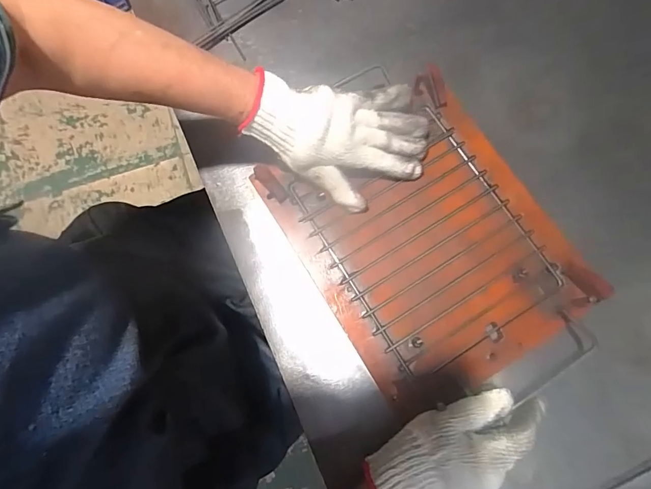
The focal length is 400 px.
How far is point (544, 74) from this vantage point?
479 millimetres

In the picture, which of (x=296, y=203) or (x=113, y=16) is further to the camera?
(x=296, y=203)

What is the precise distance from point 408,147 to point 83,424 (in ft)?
1.187

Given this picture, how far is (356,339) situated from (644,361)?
29.1 cm

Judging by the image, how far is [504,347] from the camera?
40.3cm

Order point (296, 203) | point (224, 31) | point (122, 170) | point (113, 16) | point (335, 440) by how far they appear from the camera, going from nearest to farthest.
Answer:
point (113, 16)
point (335, 440)
point (296, 203)
point (224, 31)
point (122, 170)

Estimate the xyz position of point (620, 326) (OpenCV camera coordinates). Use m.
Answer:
(0.303, 0.085, 0.415)

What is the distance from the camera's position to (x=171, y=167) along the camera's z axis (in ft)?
4.004

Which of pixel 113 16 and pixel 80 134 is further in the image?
pixel 80 134

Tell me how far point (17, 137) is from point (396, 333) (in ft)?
4.480

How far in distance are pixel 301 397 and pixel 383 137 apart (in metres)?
0.281

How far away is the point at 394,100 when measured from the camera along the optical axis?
0.438 metres

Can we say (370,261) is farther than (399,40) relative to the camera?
No

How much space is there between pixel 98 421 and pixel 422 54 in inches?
19.24

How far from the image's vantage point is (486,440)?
1.085ft

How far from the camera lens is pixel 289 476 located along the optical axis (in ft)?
3.326

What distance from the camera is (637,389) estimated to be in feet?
1.317

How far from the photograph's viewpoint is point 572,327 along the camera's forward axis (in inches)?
15.78

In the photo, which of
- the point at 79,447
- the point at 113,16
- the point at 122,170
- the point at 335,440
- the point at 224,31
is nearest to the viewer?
the point at 79,447

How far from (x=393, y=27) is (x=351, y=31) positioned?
0.171 ft

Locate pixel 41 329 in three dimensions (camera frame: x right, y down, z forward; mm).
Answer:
(-156, 47, 222)

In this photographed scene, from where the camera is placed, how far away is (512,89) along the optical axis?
0.479 metres

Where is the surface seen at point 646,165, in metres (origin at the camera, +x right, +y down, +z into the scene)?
(0.359, -0.089, 0.453)
